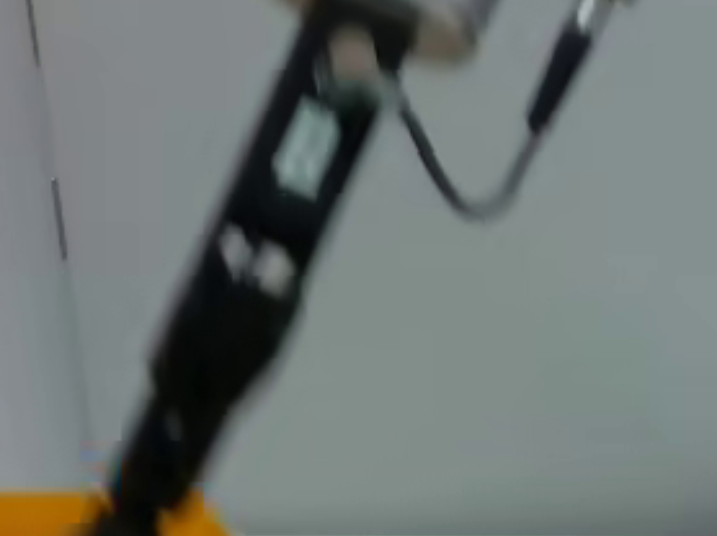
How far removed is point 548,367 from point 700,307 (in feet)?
0.270

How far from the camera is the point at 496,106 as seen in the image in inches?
31.61

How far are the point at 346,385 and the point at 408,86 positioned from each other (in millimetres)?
164

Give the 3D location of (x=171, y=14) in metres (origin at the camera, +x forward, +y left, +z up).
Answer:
(0.835, 0.098, 0.132)

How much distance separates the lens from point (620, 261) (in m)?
0.803

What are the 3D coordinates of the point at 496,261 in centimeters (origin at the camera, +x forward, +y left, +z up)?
(81.8, -7.1, 0.3)

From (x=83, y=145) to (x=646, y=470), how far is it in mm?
349

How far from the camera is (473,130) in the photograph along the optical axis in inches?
31.80

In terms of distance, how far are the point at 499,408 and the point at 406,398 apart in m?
0.050

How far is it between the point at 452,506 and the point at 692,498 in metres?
0.127

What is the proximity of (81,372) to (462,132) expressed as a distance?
0.258 m

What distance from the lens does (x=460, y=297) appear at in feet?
2.711

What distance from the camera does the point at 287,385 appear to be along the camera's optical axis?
86.0 cm

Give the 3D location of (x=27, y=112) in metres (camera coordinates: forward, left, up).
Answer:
(0.848, 0.177, 0.083)

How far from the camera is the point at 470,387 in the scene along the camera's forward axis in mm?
834

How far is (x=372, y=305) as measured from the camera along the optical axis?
838mm

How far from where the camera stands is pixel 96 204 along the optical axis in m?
0.867

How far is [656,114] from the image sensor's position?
2.578 ft
